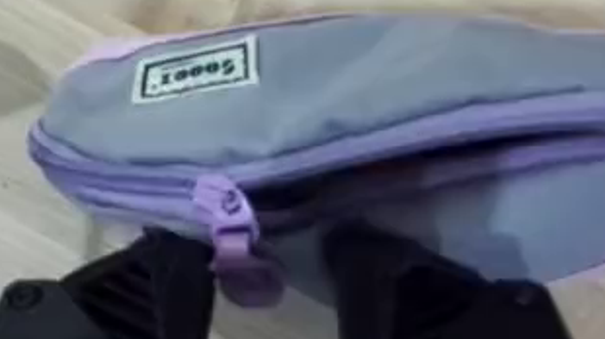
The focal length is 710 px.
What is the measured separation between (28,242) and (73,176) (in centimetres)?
9.0

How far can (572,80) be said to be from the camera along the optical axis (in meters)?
0.191

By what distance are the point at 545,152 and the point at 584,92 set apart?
1.9 centimetres

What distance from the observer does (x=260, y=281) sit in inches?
7.72

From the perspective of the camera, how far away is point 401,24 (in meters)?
0.205

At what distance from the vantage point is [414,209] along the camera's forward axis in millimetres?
202

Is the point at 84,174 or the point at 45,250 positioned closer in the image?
the point at 84,174

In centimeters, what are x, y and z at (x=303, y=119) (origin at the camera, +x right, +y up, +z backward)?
(0.0, 1.4, -20.1)

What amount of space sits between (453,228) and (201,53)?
0.302 ft

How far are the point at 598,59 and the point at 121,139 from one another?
134 mm

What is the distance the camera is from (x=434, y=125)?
192 mm

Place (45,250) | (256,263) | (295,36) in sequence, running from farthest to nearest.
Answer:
(45,250)
(295,36)
(256,263)

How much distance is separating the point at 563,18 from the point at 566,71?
0.266 feet

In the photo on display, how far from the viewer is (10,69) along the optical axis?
0.905 feet

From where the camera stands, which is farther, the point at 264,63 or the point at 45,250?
the point at 45,250

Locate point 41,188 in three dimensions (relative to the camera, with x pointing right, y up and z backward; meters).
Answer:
(-0.104, -0.007, -0.281)

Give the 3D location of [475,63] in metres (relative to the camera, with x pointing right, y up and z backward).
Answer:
(0.047, 0.029, -0.198)

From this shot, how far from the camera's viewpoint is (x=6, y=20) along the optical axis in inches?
10.78

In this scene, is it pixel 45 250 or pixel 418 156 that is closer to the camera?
pixel 418 156

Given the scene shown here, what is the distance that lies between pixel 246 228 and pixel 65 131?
0.067 metres

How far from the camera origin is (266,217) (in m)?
0.199

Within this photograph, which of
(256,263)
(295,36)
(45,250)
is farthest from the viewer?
(45,250)

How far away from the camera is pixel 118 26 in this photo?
272 millimetres
